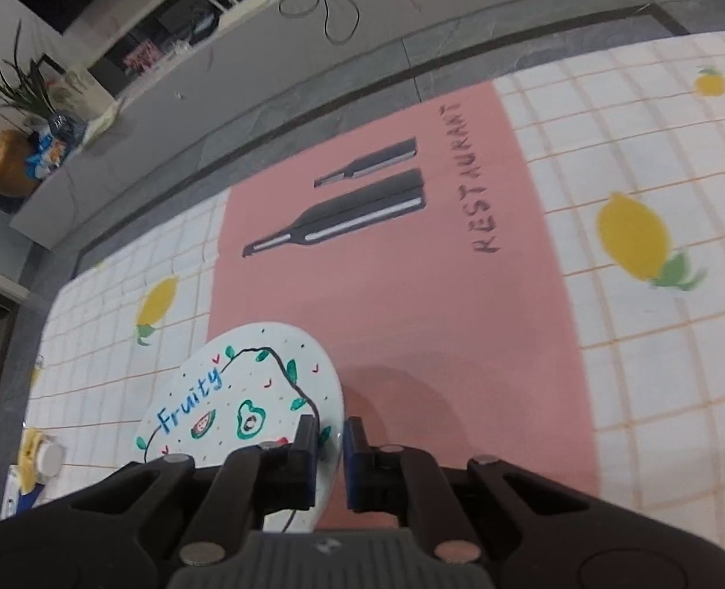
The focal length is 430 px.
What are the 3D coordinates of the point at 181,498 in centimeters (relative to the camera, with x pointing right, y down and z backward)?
(-3.5, 4.0, -7.4)

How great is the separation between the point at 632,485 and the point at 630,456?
1.6 centimetres

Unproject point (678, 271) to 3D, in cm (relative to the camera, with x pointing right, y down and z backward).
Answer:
(19.4, -1.8, -21.6)

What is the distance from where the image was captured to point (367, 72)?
120.4 cm

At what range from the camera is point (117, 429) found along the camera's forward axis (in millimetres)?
383

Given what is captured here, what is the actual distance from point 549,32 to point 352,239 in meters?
1.049

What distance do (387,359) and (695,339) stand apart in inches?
7.77

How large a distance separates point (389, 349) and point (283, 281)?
120 mm

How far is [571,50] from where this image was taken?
0.890m

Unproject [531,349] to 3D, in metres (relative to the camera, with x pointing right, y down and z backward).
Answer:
(0.100, 0.031, -0.242)

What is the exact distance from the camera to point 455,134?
344mm

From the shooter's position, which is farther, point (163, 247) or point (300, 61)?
point (300, 61)

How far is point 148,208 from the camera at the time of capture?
1.482 meters

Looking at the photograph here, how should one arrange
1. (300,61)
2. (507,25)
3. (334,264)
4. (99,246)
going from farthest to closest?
(99,246) → (300,61) → (507,25) → (334,264)

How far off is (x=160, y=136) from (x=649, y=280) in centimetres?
166.8

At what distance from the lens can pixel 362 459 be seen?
9.6cm

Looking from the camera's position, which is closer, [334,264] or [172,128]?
[334,264]

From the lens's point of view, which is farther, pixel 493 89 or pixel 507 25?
pixel 507 25

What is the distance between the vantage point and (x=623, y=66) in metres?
0.297

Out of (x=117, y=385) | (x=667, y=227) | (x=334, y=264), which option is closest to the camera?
(x=667, y=227)

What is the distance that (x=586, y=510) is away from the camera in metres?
0.061

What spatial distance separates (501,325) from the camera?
25.7cm

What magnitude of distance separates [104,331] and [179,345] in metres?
0.167
